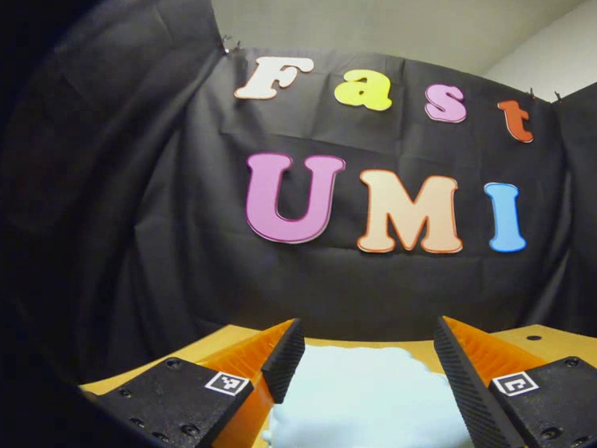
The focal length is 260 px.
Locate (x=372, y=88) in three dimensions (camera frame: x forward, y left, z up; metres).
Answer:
(0.770, -0.233, 0.556)

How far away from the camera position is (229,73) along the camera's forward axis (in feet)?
2.809

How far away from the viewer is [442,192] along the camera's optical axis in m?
0.667

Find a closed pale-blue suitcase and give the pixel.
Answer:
(365,414)

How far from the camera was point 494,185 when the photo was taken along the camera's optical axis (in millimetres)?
626

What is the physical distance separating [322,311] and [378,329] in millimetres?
178

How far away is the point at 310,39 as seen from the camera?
177.3 cm

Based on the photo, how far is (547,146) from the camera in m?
0.585

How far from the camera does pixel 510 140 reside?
638 millimetres

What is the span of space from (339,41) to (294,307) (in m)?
2.420

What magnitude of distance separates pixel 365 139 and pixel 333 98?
0.705 feet

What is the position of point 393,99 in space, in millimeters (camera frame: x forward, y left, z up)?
(746, -306, 498)

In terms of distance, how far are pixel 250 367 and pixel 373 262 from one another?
64.0 centimetres

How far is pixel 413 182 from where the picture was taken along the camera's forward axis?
0.694m

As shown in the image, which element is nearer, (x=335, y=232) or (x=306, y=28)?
(x=335, y=232)

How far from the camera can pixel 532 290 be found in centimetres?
56.8
